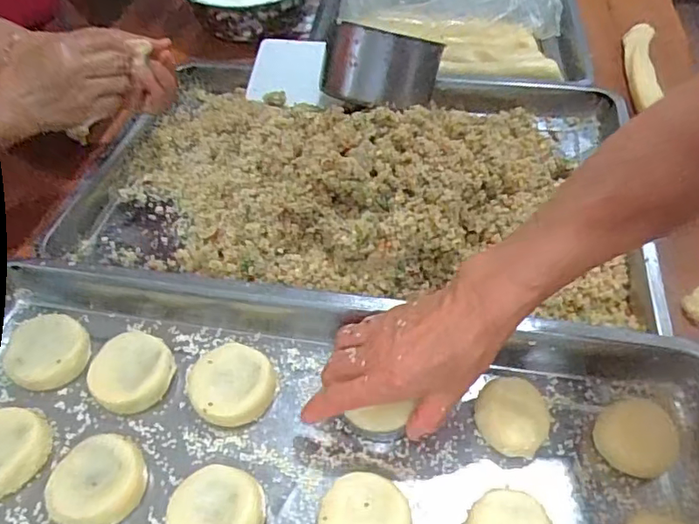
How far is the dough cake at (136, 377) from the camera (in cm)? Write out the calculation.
Edges: (86, 372), (175, 372)
True size ≈ 6.8 cm
Size in the image = 175 - 86 = 89 px
Focal length ≈ 550 px
Distance = focal length × true size / size in the image = 550 × 6.8 / 89 = 42.0 cm
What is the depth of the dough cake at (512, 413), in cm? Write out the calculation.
Edges: (512, 377), (512, 457)
True size ≈ 5.8 cm
Size in the image = 457 - 377 = 80 px
Distance = focal length × true size / size in the image = 550 × 5.8 / 80 = 39.9 cm
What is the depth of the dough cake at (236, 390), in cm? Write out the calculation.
Edges: (185, 384), (277, 384)
True size ≈ 7.0 cm
Size in the image = 277 - 185 = 92 px
Distance = focal length × true size / size in the image = 550 × 7.0 / 92 = 41.8 cm
